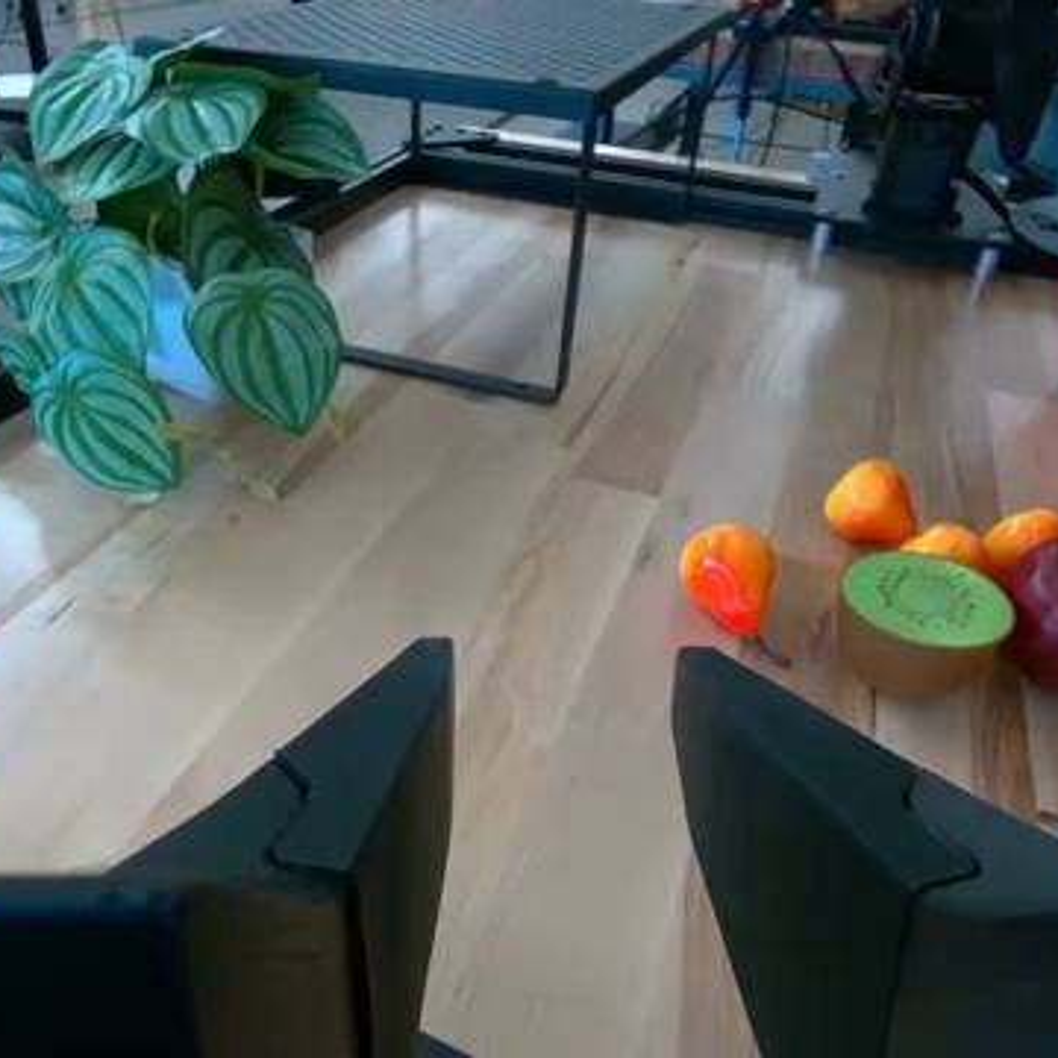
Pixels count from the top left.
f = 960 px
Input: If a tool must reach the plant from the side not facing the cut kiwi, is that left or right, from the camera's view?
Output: left
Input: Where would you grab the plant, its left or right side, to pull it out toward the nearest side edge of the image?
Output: left
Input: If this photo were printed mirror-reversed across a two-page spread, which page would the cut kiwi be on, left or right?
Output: left
